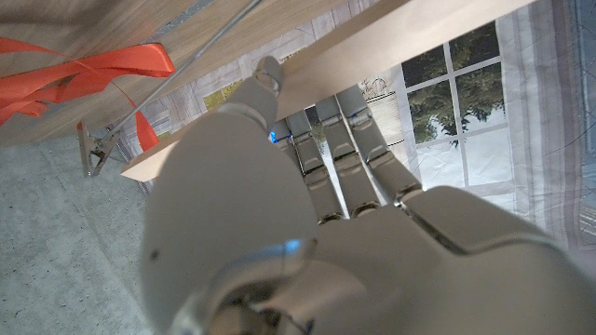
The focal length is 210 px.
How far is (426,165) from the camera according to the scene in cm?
49.7

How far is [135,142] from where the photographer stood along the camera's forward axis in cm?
78.3

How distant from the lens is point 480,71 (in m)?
0.417

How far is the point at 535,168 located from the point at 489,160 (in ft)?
0.271

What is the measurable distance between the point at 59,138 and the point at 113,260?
17.30 inches

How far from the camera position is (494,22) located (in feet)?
1.297

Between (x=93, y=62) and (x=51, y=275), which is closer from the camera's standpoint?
(x=93, y=62)

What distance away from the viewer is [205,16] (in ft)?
1.036

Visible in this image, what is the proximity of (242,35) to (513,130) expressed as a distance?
590 mm

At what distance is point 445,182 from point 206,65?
64.9 centimetres

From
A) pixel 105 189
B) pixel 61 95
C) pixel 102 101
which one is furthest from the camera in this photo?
pixel 105 189

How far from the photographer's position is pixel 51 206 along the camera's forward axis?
66.8 cm

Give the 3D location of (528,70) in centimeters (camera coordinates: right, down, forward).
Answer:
(44.9, -18.0, 39.6)

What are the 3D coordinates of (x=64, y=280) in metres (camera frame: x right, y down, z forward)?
(-0.734, 0.318, 0.665)

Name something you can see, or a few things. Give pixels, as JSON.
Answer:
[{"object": "stick", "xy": [391, 42]}]

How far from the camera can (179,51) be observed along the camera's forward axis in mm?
399

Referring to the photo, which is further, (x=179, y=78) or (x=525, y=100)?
(x=179, y=78)

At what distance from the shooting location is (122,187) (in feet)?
2.824
